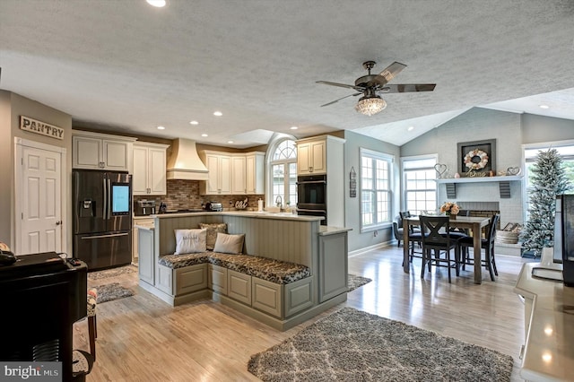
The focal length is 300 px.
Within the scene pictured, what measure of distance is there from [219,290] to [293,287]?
1197 mm

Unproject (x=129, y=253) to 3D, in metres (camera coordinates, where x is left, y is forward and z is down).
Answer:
(3.03, 5.68, 1.20)

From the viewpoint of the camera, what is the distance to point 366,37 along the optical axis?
2.43 meters

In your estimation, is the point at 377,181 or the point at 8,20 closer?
the point at 8,20

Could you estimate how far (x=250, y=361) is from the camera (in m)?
2.40

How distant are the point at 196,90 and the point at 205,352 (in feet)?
9.60

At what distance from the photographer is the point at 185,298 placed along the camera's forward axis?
3.74m

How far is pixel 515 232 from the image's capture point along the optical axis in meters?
6.32

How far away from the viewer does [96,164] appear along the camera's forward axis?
5.41 meters

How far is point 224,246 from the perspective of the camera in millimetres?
4117

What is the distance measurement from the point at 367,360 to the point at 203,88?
3363mm

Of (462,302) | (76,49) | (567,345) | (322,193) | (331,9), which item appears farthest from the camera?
(322,193)

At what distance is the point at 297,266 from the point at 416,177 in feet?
19.8

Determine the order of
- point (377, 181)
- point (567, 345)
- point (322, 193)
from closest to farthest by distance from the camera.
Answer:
point (567, 345) < point (322, 193) < point (377, 181)

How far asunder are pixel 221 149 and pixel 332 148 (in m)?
3.48

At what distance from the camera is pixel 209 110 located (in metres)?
4.66

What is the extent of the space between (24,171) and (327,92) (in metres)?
4.11

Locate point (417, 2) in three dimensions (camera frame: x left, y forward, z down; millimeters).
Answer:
(-873, 1974, -1263)

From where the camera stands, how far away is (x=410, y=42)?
2.51 m

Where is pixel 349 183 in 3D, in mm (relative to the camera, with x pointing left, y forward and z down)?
(-1345, 6367, -164)

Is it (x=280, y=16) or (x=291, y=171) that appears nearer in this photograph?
(x=280, y=16)

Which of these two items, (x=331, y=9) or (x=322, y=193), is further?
(x=322, y=193)

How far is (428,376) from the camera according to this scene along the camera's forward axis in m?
2.18
